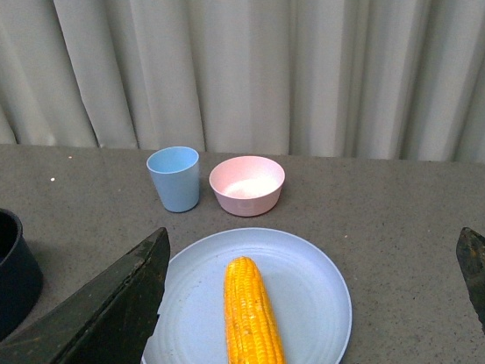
how do i move the hand so it points straight at the corn, left/right and up/down
A. left by 31 millimeters / down by 232 millimeters B. left by 31 millimeters / up by 232 millimeters C. right by 31 millimeters / up by 232 millimeters D. right by 31 millimeters / down by 232 millimeters
Answer:
A.
In this picture, how far from the camera is the corn?
A. 322 millimeters B. 156 millimeters C. 37 millimeters D. 76 millimeters
Answer:
A.
